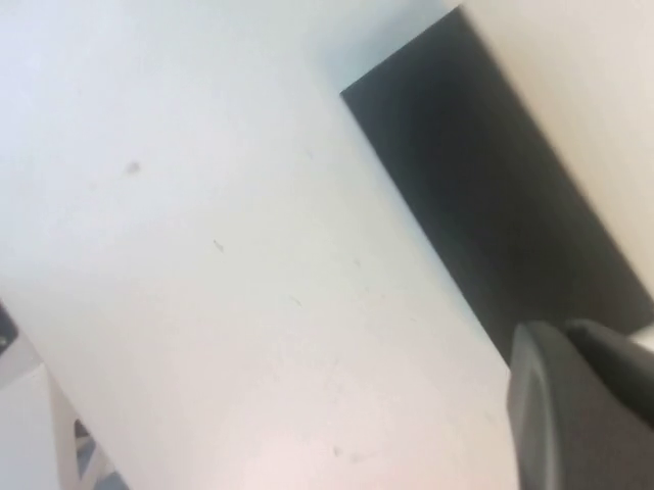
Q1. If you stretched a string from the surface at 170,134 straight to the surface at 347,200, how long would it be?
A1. 12.4 cm

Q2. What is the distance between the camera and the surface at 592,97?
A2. 31.4 cm

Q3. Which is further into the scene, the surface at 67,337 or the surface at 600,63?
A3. the surface at 67,337

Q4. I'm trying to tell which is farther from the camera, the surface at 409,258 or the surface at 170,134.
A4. the surface at 170,134

